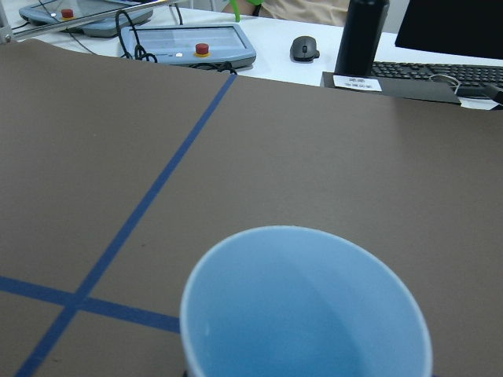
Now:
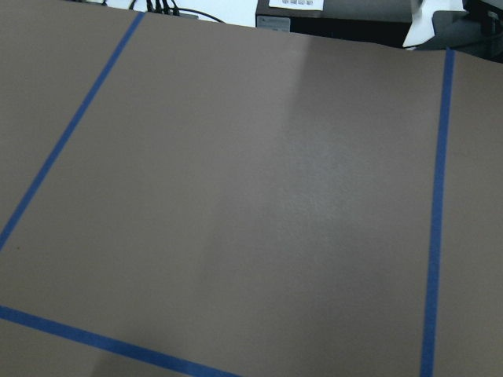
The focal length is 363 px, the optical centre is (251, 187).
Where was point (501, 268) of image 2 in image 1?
out of view
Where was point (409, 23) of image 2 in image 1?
[459, 102]
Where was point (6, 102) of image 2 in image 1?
[111, 126]
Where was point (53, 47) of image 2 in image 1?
[154, 93]
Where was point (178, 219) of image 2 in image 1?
[325, 222]
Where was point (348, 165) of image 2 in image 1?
[477, 183]
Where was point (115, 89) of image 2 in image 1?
[224, 122]
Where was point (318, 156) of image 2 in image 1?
[445, 176]
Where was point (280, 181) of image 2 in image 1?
[418, 194]
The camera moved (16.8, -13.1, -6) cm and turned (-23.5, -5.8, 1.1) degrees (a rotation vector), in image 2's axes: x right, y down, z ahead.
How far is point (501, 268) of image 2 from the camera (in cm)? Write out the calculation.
In image 1: out of view, so can't triangulate
Depth by eye ≈ 32.6 cm
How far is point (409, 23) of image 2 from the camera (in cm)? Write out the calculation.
In image 1: (459, 102)
Lens distortion: small
With the camera's turn undone = (459, 102) rotated by (23.5, 5.8, -1.1) degrees = (564, -105)
Disparity in x = 564 - 409 = 155 px
Pixels from centre = 564 - 251 = 313 px
Depth = (focal length · move right - pixels from centre · move ahead) / disparity = (363 · 16.8 - 313 · (-6)) / 155 = (6098.4 - (-1878)) / 155 = 7976.4 / 155 = 51.5 cm
